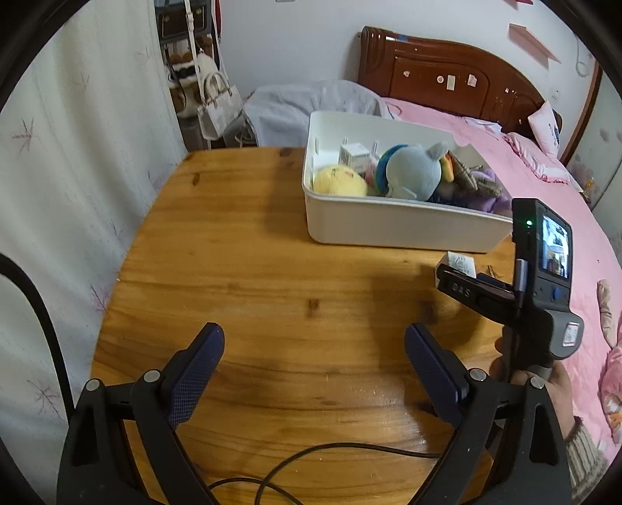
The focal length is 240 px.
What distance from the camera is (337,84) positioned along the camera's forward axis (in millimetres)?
746

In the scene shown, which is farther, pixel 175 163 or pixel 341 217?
pixel 175 163

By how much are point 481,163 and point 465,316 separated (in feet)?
0.905

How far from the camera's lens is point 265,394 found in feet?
0.663

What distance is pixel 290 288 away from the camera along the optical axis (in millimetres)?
268

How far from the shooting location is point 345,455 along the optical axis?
0.168 m

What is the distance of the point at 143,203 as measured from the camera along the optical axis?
1.416 feet

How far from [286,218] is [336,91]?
71.0 centimetres

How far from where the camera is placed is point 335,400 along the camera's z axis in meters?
0.201

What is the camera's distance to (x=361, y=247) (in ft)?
0.996

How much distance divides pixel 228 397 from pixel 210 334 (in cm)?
14.6

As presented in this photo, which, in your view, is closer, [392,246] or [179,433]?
[179,433]

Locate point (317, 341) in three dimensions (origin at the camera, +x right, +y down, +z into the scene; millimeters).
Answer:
(5, 84, 235)

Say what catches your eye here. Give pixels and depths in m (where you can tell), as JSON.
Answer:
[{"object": "box", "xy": [460, 264], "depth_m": 0.245}, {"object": "bin", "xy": [388, 225], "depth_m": 0.262}, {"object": "pink bed", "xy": [518, 184]}, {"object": "black cable", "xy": [330, 445]}, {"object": "white curtain", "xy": [77, 175]}, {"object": "rack", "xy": [182, 23]}]

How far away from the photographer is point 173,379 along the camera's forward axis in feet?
0.225

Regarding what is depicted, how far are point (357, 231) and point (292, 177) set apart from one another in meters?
0.171

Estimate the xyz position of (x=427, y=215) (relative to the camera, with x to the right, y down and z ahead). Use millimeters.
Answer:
(129, -50, 242)

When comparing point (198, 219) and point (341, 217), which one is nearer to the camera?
point (341, 217)
